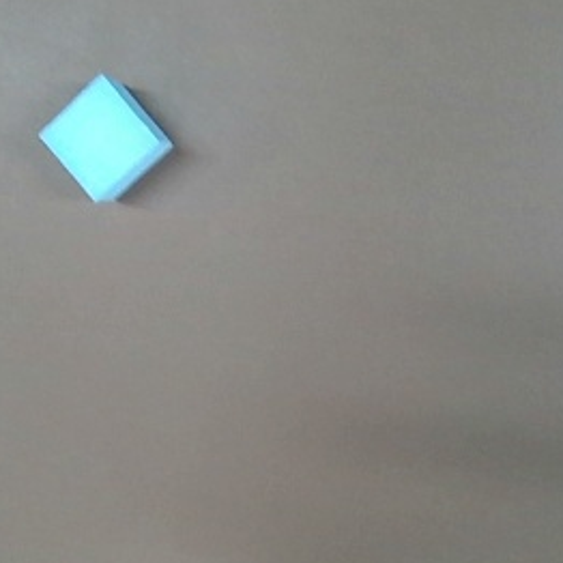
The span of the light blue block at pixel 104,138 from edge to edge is 2.5 inches.
